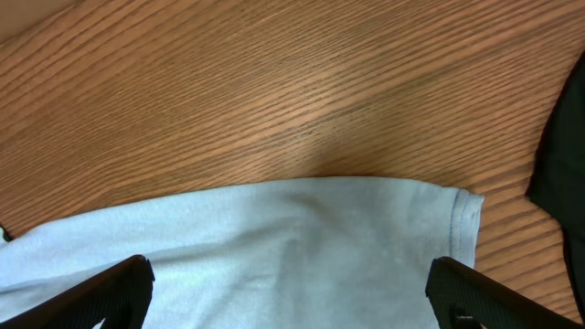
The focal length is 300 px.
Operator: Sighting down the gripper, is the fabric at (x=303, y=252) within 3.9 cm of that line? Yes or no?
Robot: No
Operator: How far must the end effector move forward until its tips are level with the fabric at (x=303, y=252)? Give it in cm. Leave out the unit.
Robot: 10.5
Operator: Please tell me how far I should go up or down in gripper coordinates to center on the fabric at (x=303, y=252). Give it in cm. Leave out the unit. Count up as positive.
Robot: -8.4
